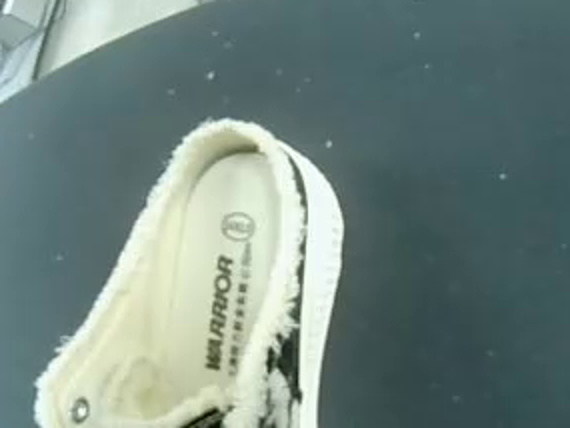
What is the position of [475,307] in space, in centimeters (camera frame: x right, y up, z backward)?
(8.1, -3.7, -16.4)

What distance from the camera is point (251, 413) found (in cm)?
10.6

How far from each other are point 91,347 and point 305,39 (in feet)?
0.608

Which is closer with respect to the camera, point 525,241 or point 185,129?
point 525,241

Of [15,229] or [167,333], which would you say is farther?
[15,229]

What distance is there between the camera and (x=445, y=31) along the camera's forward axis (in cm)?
19.2

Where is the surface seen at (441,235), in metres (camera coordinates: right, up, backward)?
(0.068, -0.008, -0.175)

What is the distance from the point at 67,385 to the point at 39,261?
0.621ft

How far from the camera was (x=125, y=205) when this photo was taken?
245 millimetres

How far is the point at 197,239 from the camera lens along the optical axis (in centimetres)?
18.0

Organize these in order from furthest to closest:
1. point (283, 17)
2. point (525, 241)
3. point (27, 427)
1. point (27, 427)
2. point (283, 17)
3. point (525, 241)

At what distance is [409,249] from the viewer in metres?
0.180

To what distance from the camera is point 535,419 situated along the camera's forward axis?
5.63 inches

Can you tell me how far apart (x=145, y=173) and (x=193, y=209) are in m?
0.079

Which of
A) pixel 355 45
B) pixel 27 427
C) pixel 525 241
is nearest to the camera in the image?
pixel 525 241

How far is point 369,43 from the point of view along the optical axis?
20.6cm

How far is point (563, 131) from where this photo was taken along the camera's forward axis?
0.532 ft

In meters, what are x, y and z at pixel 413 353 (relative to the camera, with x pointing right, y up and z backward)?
(0.056, -0.059, -0.170)

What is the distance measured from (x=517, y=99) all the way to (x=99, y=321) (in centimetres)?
20.1

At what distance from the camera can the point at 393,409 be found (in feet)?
0.551

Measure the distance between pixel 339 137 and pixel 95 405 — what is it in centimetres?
15.7

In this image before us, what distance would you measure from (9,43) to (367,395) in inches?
80.74

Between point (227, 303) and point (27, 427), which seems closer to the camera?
point (227, 303)
